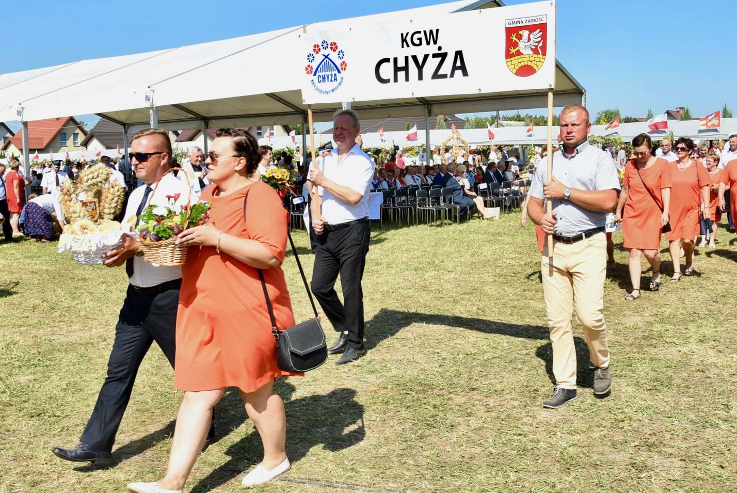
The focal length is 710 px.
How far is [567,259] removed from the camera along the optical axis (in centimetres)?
465

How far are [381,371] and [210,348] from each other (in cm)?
247

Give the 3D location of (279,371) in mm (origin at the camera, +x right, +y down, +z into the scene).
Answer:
(-437, 618, 3535)

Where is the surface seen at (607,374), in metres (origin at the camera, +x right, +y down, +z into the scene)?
(1.66, 0.89, 4.86)

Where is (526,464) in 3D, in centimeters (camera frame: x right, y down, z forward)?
(88, 121, 392)

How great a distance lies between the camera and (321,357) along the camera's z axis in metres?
3.53

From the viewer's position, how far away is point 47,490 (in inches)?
152

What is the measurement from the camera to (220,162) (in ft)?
11.2

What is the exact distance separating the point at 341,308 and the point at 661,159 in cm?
433

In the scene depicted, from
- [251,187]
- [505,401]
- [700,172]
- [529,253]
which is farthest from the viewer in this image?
[529,253]

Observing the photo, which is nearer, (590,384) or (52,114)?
(590,384)

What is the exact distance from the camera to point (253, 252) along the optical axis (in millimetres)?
3253

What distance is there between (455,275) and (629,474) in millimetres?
6115

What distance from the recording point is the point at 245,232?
335 cm

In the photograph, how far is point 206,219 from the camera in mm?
3337

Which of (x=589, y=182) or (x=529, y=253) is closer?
(x=589, y=182)

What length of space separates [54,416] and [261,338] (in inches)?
92.3

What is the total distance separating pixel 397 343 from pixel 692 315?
10.4 feet

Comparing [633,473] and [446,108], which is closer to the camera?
[633,473]

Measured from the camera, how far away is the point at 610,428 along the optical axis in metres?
4.36

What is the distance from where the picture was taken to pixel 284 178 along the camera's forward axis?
345 inches

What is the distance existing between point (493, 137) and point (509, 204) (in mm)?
19243

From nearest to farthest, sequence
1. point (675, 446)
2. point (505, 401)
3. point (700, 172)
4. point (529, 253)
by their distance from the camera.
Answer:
point (675, 446) < point (505, 401) < point (700, 172) < point (529, 253)
